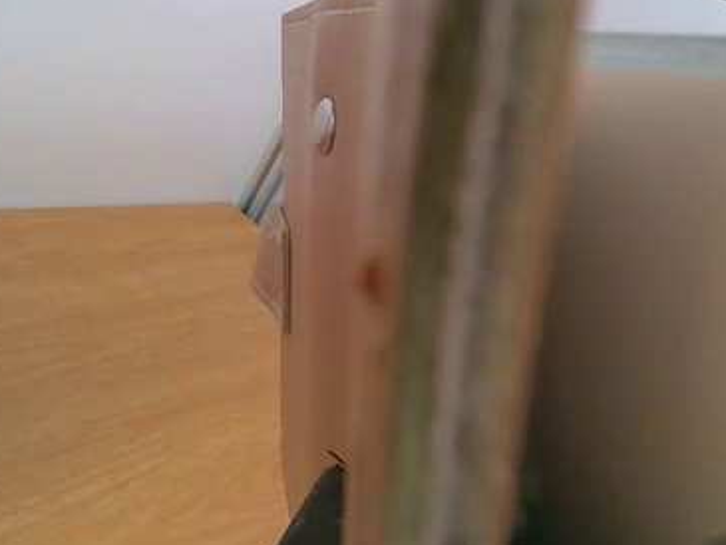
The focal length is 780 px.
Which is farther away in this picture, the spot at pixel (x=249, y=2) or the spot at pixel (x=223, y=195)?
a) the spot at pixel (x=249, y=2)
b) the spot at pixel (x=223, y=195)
b
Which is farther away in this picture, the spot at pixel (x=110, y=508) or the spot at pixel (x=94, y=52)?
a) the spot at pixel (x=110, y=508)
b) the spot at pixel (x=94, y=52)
b
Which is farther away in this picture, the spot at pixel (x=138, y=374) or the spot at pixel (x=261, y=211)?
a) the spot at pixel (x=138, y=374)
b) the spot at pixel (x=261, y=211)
b
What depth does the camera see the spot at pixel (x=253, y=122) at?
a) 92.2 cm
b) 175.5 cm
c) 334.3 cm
a
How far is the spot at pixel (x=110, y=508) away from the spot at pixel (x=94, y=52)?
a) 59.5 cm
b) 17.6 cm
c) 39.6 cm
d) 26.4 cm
c
